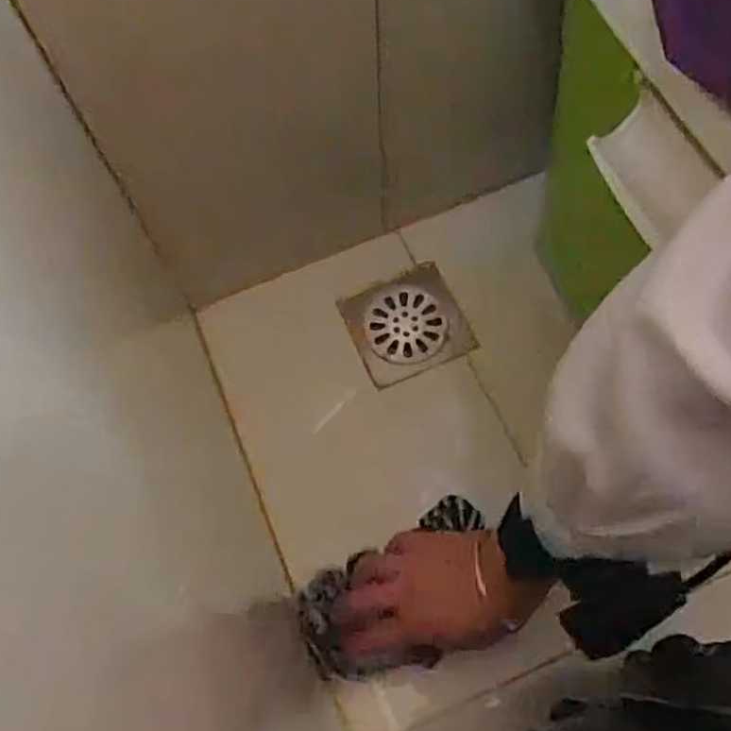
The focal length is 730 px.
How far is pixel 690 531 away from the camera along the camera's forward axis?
29.7cm

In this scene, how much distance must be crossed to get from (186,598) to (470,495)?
0.32m

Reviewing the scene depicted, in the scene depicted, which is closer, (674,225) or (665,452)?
(665,452)

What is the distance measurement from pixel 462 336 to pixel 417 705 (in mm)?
295

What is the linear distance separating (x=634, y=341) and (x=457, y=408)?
0.54 metres

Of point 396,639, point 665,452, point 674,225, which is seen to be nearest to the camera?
point 665,452

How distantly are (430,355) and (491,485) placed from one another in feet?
0.75

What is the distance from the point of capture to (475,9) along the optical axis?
19.56 inches

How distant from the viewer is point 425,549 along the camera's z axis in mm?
533

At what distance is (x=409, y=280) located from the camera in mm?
676

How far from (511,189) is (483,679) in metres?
0.43

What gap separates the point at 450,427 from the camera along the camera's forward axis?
0.80 m

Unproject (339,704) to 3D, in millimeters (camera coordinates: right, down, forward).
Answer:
(-19, 251, 558)

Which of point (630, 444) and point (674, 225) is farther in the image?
point (674, 225)

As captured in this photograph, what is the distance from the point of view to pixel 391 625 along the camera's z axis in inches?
20.22

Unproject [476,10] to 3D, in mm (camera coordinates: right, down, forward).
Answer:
(78, -249, 497)

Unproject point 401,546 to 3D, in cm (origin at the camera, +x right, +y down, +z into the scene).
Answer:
(2.7, 13.2, 54.2)

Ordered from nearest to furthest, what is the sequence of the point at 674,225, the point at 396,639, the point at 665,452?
the point at 665,452
the point at 674,225
the point at 396,639

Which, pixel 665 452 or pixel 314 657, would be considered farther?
pixel 314 657

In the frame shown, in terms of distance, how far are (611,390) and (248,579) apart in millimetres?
519

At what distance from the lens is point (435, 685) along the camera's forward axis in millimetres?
550

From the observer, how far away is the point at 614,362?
0.28 meters

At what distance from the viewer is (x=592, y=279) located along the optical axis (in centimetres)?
60.9
